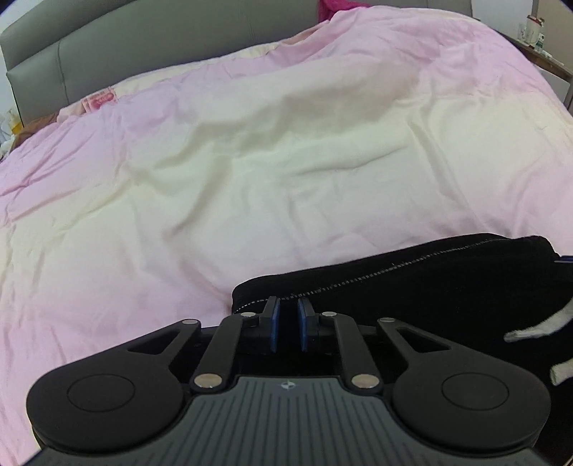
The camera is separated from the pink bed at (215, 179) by 265mm.
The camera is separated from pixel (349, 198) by 249mm.
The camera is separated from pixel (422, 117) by 320mm.
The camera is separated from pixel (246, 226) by 236mm.
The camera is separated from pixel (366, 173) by 267mm.
